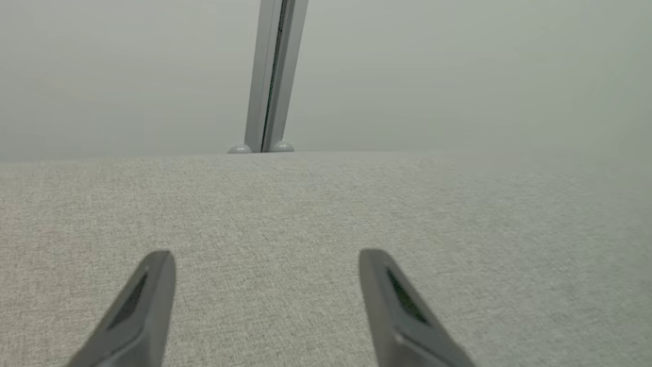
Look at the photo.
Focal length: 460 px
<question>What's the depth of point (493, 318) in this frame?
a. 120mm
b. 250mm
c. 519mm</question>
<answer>b</answer>
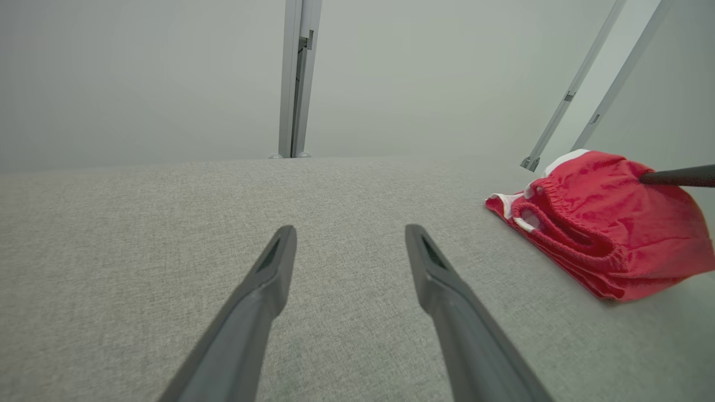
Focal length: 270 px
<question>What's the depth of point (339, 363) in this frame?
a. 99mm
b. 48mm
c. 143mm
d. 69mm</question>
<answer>c</answer>
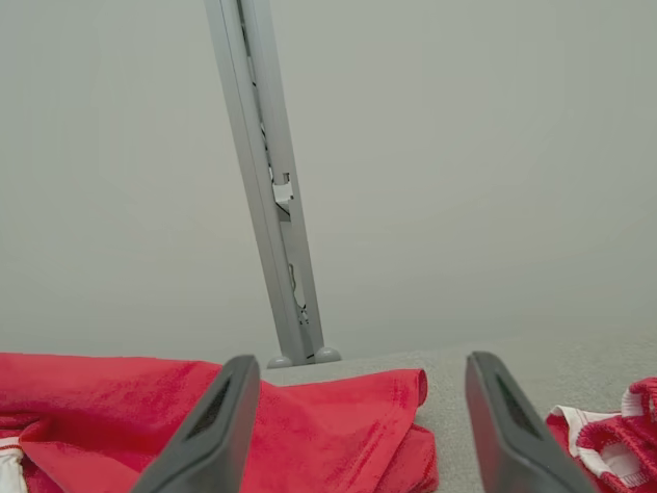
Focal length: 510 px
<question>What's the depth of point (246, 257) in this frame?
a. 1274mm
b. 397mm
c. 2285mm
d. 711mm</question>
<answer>d</answer>
